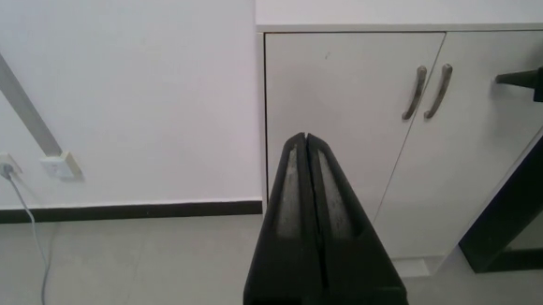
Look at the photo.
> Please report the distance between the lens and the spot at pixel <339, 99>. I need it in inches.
18 in
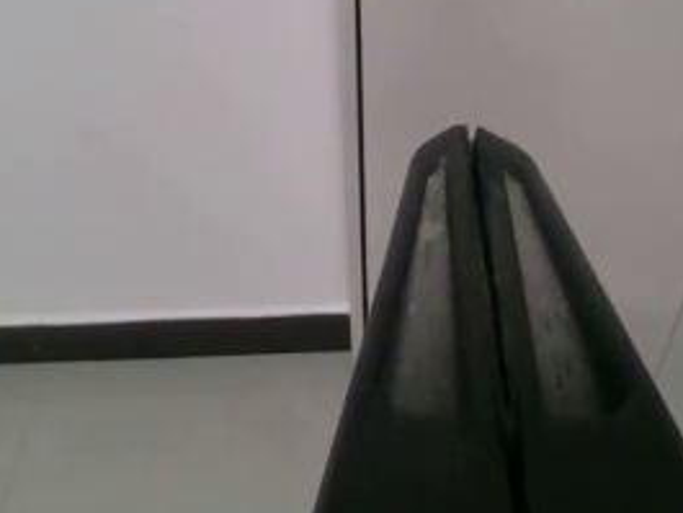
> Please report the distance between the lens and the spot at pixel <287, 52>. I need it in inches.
30 in
